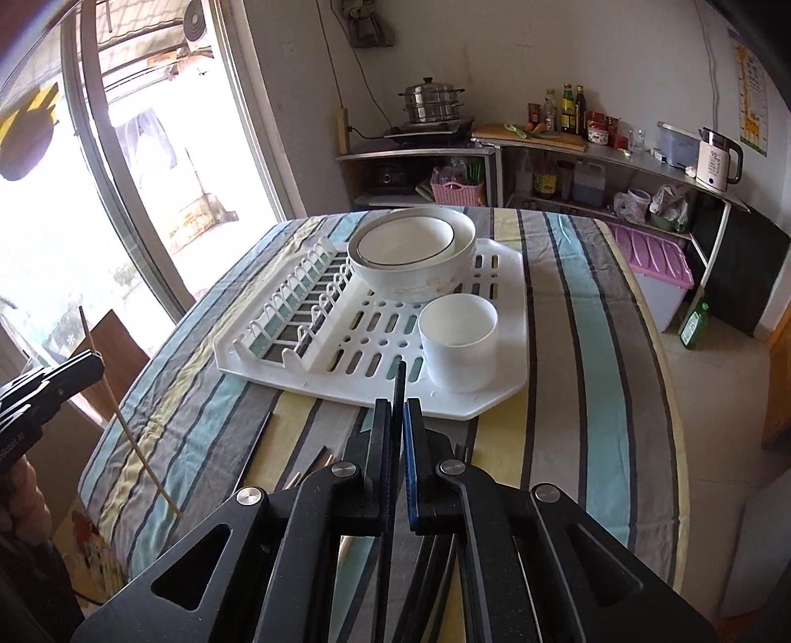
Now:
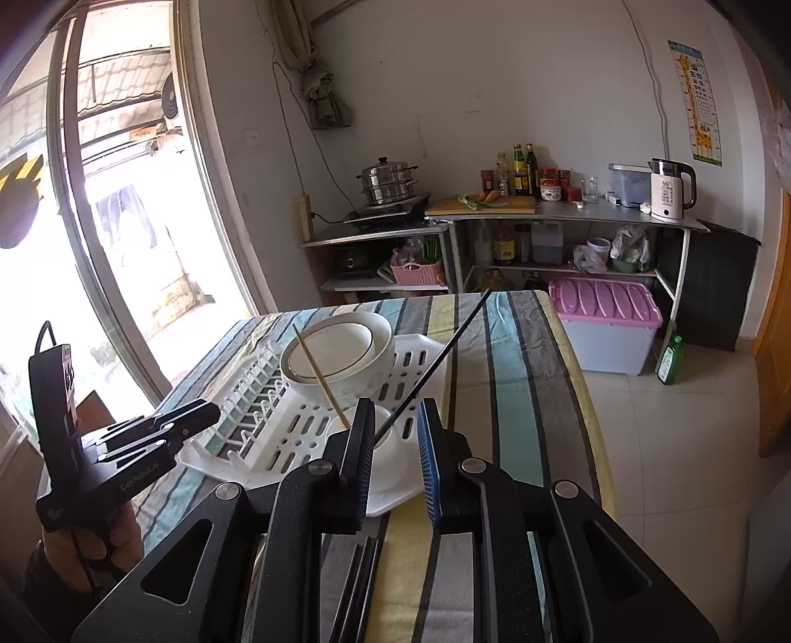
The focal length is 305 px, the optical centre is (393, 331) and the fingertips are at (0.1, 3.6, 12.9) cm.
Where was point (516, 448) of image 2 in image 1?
[597, 359]
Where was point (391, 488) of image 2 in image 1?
[483, 389]
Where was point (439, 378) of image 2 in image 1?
[517, 282]
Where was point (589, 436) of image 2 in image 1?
[658, 359]
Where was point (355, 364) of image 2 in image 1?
[437, 255]
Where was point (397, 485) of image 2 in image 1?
[489, 386]
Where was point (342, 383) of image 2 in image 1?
[426, 271]
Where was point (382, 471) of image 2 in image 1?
[474, 369]
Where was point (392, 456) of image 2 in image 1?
[487, 353]
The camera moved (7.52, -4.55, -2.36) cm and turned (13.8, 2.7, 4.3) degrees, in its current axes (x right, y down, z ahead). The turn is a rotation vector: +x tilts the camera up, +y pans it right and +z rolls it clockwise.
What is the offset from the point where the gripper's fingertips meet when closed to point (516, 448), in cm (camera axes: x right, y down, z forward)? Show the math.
In image 1: (597, 359)
Lens distortion: too large to triangulate
Depth by eye: about 28.8 cm
Right of the camera: about 13.1 cm
Down from the camera: about 12.4 cm
From the fingertips = (right, down, depth) - fingertips = (13.1, 12.4, 28.8) - (0.1, 3.6, 12.9) = (13.0, 8.8, 15.9) cm
Between the fingers? no
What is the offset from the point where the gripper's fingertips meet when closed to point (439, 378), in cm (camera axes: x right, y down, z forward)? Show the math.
In image 1: (517, 282)
Lens distortion: too large to triangulate
Depth by eye: about 38.7 cm
Right of the camera: about 6.0 cm
Down from the camera: about 6.0 cm
From the fingertips = (right, down, depth) - fingertips = (6.0, 6.0, 38.7) - (0.1, 3.6, 12.9) = (5.9, 2.4, 25.8) cm
Between the fingers? no
